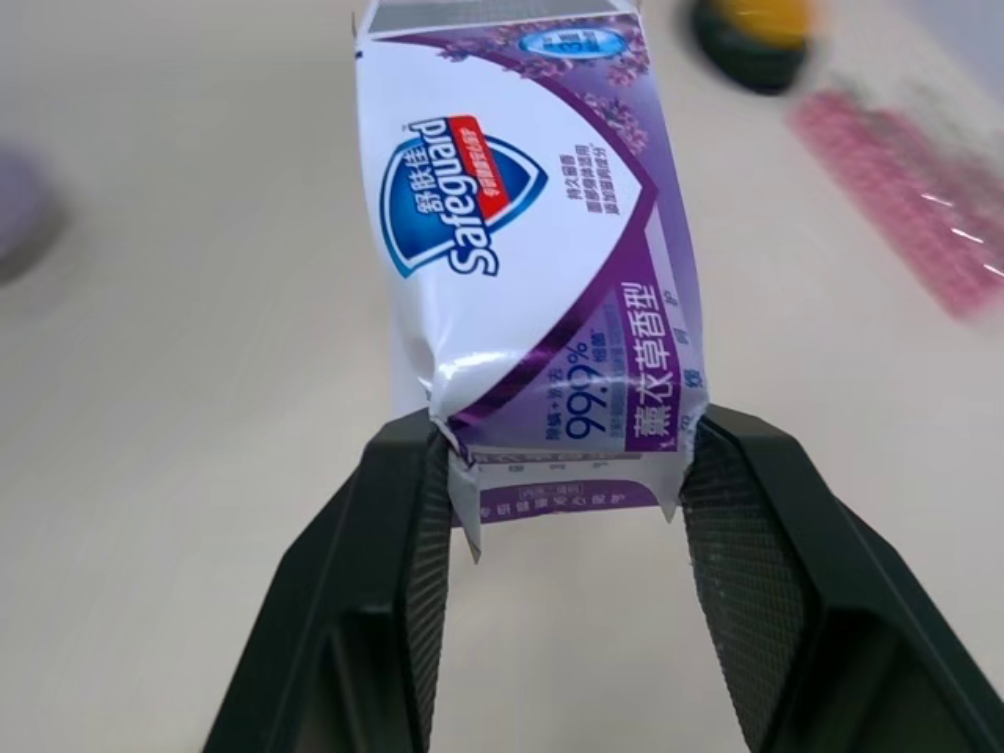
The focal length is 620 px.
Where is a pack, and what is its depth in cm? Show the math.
Location: (527, 221)
Edges: (390, 286), (686, 221)
Size in the image = √((686 − 390)² + (286 − 221)²) = 303 px
True size ≈ 4.7 cm
Distance = focal length × true size / size in the image = 620 × 4.7 / 303 = 9.6 cm
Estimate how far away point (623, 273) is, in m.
0.089
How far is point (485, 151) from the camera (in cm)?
10.1
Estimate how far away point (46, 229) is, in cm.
19.6
